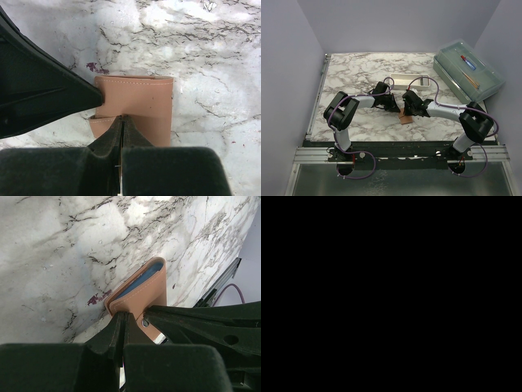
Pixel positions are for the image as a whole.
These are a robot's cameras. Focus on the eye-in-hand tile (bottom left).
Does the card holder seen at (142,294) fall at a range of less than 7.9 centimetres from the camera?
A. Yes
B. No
B. No
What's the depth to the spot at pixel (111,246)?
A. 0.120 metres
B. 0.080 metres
A. 0.120 metres
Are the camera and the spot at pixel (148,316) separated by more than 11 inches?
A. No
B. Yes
A. No
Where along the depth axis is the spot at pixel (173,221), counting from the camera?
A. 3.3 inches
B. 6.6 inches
B. 6.6 inches
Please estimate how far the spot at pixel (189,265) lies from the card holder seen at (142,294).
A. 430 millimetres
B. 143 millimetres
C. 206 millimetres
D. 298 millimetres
B. 143 millimetres
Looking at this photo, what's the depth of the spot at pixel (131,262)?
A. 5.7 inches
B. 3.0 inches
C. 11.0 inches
A. 5.7 inches
